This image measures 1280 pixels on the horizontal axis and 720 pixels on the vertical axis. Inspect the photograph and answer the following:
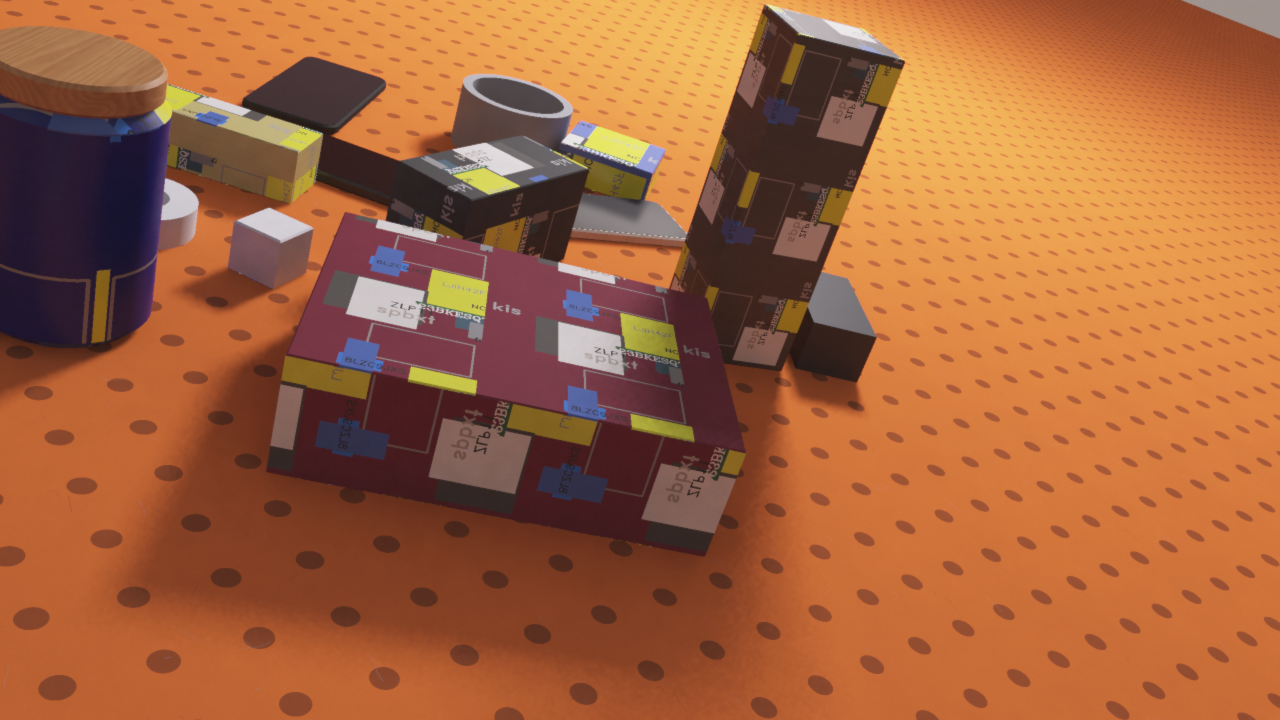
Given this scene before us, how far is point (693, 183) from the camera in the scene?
3.389 ft

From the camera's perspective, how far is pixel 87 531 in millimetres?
459

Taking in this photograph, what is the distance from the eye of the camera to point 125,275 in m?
0.553

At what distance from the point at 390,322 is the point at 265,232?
15.5 centimetres

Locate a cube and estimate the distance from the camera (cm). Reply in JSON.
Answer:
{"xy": [270, 248], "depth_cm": 65.1}

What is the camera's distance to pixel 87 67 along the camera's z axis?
20.27 inches

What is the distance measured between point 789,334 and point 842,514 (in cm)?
15.2

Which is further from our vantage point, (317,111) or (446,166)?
(317,111)

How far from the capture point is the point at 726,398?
570 millimetres

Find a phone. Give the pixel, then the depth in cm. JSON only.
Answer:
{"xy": [316, 94], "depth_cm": 93.0}

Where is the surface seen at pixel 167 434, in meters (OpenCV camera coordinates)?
(-0.213, 0.034, 0.525)

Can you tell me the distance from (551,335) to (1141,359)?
611mm

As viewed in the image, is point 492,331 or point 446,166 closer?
point 492,331

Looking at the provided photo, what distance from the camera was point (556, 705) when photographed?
0.451 meters

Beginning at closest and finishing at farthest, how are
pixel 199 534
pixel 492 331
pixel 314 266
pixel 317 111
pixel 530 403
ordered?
pixel 199 534
pixel 530 403
pixel 492 331
pixel 314 266
pixel 317 111

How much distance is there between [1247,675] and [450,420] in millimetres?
434

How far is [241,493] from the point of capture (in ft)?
1.656

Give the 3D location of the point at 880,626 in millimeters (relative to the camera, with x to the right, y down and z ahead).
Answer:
(114, 127, 554)

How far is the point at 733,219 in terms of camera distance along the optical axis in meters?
0.692
